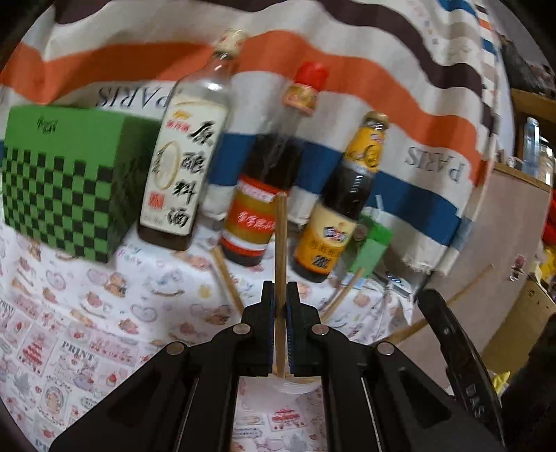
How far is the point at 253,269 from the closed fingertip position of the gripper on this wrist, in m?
0.132

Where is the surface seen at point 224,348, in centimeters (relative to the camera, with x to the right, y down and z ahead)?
(-1.8, 4.0, 6.4)

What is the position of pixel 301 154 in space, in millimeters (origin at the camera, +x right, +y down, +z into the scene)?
(28, -89, 233)

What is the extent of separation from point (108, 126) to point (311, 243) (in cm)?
25.7

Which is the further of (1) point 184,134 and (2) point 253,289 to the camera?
(2) point 253,289

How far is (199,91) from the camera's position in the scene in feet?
0.526

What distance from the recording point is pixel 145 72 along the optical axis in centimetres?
18.3

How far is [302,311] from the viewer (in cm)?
9.2

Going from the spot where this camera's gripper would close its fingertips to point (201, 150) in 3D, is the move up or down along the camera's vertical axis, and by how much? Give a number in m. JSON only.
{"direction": "up", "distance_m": 0.114}

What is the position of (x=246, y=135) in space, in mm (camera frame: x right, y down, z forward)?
(-34, -109, 221)

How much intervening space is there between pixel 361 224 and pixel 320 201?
0.309ft

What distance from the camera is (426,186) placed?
0.276 m

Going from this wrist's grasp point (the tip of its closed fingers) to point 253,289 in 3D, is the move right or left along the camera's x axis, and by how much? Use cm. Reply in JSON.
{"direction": "left", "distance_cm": 2.6}

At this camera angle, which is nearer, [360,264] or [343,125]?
[343,125]

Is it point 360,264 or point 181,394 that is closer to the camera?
point 181,394

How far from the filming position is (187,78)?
155mm

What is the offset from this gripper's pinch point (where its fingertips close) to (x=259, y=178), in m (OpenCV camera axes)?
(-0.018, -0.093, 0.092)

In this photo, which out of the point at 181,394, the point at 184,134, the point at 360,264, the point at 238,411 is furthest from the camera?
the point at 360,264

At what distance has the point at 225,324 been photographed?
254 mm

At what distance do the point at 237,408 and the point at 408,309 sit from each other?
0.369 meters

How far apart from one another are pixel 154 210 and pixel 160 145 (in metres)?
0.068

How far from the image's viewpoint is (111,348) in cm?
18.9

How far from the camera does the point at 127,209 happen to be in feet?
0.607

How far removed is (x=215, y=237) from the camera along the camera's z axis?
284mm

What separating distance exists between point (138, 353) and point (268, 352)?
261 mm

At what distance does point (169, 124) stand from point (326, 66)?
212mm

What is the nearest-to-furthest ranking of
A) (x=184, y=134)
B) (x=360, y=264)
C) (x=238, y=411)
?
1. (x=184, y=134)
2. (x=238, y=411)
3. (x=360, y=264)
